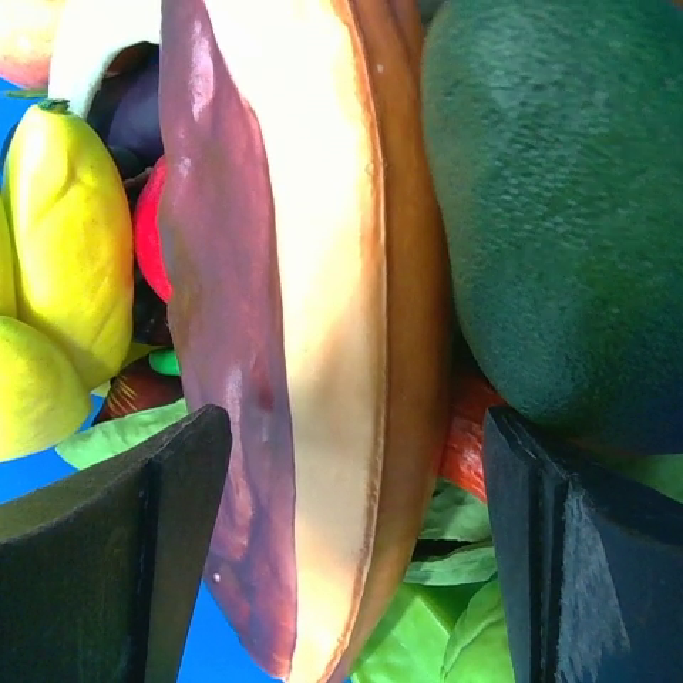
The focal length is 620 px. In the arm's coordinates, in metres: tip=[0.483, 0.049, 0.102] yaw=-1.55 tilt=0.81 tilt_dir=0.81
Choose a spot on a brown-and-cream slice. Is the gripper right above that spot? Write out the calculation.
Brown-and-cream slice: pixel (310, 283)
Where the gripper would land: (353, 418)
Gap right in the picture ≈ 0.004 m
Gap up in the picture ≈ 0.037 m
Picture right, in the arm's axes = (cos(yaw), sin(yaw)) = (cos(-1.55), sin(-1.55)) = (0.021, -1.000)
Picture up, in the arm's axes = (-sin(yaw), cos(yaw)) = (1.000, 0.021)
Move = gap right * picture right + gap up * picture up = 0.004 * (0.021, -1.000) + 0.037 * (1.000, 0.021) = (0.037, -0.003) m
Target = tip + move = (0.483, 0.049) + (0.037, -0.003) = (0.520, 0.046) m
Length of the move = sqrt(0.037^2 + (-0.003)^2) = 0.037 m
Lined up (within 0.02 m)? 0.037 >= 0.02, so no
